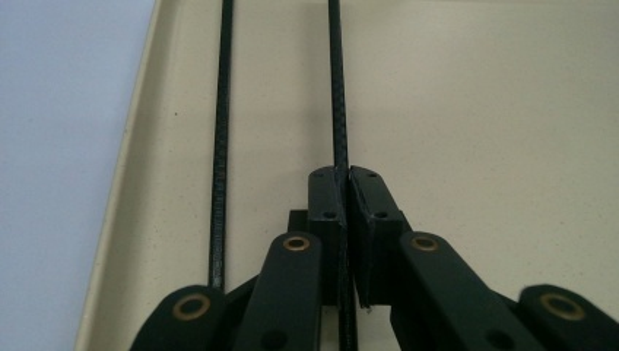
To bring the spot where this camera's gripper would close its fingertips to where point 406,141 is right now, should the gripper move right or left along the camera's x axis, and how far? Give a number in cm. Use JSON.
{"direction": "right", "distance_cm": 3.3}

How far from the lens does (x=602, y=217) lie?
13.0 centimetres

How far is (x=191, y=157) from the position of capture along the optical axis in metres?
0.123

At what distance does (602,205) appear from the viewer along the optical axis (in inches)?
5.24

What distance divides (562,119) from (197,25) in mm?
194

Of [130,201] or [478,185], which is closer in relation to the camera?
[130,201]

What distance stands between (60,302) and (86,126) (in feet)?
0.227

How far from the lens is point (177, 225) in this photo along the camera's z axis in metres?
0.109

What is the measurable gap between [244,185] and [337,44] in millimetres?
90

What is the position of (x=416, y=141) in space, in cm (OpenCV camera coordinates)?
(4.7, -1.5, 13.9)

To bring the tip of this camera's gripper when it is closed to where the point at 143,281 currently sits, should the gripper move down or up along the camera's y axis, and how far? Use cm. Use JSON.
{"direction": "down", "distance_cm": 2.6}

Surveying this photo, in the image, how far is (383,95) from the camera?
0.502 feet

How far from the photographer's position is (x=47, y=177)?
11.4 cm

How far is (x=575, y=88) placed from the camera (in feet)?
0.569

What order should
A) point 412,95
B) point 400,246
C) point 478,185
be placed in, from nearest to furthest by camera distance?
point 400,246 < point 478,185 < point 412,95

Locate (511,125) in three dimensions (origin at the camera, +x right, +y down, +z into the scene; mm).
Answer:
(97, -24, 152)

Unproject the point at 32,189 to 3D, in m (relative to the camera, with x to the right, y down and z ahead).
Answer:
(-0.098, 0.005, 0.111)

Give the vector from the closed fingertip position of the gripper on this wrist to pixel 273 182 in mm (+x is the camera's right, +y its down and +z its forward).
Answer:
(-23, -5, 7)

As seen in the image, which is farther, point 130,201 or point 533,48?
point 533,48

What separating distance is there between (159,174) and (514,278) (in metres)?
0.130

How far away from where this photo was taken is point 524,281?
10.6cm

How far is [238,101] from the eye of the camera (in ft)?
0.461

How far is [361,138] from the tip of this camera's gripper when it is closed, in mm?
35

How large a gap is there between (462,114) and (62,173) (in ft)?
0.562

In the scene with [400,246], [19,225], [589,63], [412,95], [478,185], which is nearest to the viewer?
[400,246]

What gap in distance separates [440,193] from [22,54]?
0.646 feet

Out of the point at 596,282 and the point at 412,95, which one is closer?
the point at 596,282
